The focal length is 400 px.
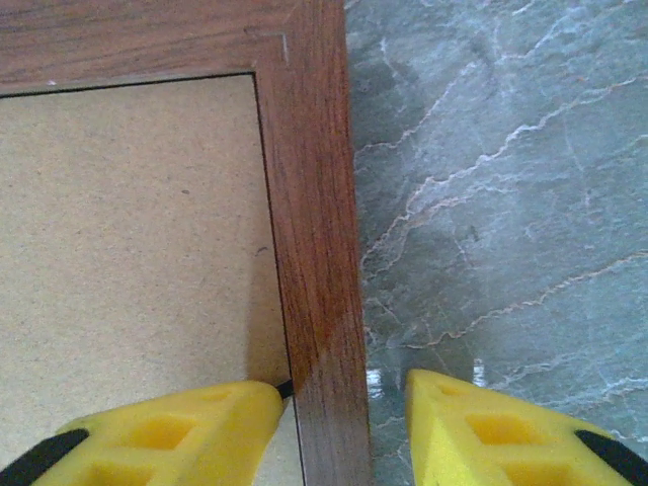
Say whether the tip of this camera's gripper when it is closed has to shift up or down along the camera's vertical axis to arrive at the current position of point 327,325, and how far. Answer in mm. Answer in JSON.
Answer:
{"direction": "up", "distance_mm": 17}

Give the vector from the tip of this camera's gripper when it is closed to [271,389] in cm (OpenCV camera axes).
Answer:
(-1.4, 0.0, 0.1)

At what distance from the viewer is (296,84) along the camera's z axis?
0.07m

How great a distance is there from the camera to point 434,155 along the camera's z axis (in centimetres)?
8.2

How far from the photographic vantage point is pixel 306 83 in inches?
2.87

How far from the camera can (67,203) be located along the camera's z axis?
8.8 centimetres

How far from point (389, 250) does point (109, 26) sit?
71mm

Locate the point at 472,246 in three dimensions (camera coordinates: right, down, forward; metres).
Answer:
(0.032, 0.002, 0.087)

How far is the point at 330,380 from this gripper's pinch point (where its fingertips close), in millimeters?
6

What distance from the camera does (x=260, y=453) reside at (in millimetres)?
93

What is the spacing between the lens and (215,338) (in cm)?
9.4

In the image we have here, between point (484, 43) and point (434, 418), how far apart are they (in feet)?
0.23

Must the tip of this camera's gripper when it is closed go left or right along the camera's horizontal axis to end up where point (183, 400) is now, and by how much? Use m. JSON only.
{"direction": "left", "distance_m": 0.028}

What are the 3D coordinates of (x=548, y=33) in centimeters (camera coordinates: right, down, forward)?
(4.2, -3.9, 7.5)

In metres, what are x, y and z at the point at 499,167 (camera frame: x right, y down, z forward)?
(0.036, -0.015, 0.082)

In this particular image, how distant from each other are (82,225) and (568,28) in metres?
0.11

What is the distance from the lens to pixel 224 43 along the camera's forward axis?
0.238ft

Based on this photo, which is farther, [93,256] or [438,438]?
[93,256]

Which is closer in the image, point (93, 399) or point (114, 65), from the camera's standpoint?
point (114, 65)

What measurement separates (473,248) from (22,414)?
12.1 centimetres

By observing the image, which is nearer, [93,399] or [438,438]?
[438,438]

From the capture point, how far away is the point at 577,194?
8.3cm

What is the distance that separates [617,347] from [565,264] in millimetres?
26

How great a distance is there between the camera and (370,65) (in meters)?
0.08

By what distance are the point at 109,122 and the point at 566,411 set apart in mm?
126
